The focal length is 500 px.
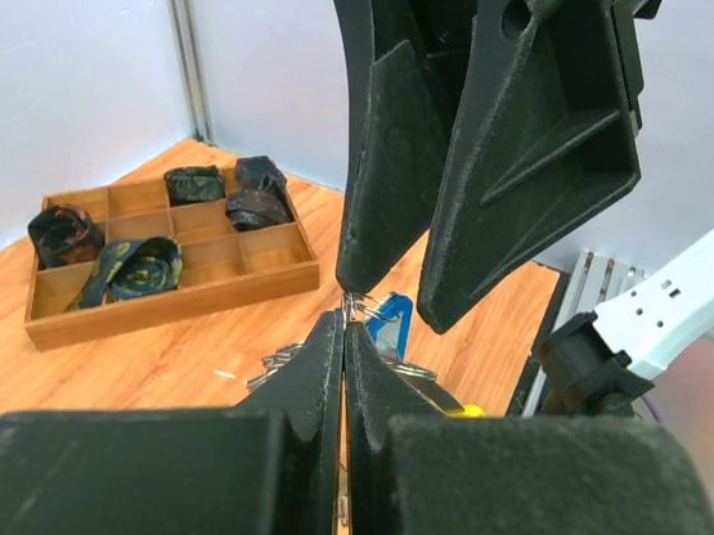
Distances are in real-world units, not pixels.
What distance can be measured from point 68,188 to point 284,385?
834 millimetres

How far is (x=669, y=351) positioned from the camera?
0.410 meters

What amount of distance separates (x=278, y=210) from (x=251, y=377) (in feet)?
0.785

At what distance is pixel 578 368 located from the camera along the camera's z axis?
441 millimetres

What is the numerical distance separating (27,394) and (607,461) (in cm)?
64.6

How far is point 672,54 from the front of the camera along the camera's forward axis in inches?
22.40

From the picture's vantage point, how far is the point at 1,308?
62.6cm

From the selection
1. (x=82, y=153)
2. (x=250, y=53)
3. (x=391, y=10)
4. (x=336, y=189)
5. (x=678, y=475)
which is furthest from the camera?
(x=336, y=189)

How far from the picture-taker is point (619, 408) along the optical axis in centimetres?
42.5

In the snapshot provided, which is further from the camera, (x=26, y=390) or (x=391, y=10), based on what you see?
(x=26, y=390)

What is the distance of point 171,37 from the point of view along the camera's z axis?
855 millimetres

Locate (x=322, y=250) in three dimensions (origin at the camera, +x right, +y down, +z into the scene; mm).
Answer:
(-51, -25, 736)

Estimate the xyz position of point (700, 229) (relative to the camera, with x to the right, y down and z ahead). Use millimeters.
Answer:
(454, -50, 666)

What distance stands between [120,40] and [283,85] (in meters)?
0.262

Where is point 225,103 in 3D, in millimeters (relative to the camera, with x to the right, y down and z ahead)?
(-243, -304, 922)

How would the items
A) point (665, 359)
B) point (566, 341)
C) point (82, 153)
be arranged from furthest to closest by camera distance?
point (82, 153)
point (566, 341)
point (665, 359)

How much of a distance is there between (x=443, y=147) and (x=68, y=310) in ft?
1.916

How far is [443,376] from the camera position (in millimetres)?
583

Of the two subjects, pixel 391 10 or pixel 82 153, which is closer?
pixel 391 10

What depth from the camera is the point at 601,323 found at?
0.442 m

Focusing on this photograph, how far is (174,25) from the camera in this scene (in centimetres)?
84.8

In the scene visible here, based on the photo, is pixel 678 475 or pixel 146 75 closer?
pixel 678 475
